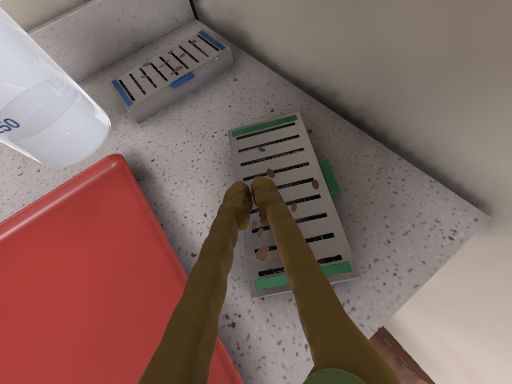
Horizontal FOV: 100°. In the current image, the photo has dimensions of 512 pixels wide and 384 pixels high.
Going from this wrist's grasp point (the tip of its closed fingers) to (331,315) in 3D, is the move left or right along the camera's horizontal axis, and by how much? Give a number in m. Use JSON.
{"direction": "right", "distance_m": 0.024}

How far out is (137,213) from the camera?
26.5cm

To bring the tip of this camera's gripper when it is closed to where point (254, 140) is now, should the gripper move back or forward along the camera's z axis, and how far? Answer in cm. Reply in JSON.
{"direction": "forward", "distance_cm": 7.9}

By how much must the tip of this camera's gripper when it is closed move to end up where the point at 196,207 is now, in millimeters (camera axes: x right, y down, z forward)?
(-69, 17, 87)

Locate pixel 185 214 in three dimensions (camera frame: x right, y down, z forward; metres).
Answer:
(-0.085, 0.027, 0.258)

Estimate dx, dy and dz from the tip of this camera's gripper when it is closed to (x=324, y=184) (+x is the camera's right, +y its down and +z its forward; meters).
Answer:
(0.071, -0.009, 0.038)

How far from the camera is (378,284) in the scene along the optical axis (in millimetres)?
195

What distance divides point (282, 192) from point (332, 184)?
0.161ft

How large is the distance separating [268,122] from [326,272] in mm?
176

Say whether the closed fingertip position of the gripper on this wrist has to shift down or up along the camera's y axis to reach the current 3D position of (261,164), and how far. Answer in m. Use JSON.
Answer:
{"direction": "up", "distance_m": 0.032}

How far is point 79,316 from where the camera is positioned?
22.0 cm

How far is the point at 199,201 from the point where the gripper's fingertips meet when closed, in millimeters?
112

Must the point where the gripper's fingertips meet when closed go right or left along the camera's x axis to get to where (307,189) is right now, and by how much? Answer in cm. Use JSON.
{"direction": "right", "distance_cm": 5.4}

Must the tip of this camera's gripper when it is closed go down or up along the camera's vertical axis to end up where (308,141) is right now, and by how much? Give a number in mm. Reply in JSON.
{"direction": "up", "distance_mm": 58}

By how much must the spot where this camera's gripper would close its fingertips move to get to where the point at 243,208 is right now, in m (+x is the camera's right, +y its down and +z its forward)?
(-0.005, 0.009, -0.034)

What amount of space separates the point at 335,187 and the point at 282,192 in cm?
5.1

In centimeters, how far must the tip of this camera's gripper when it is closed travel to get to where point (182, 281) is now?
12.1

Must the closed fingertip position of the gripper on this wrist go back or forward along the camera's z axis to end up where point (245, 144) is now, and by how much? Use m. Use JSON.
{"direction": "forward", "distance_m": 0.079}

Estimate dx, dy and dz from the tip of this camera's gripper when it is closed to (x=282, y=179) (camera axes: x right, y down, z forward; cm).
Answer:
(3.1, -1.5, 5.0)

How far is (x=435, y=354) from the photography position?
56.0 centimetres
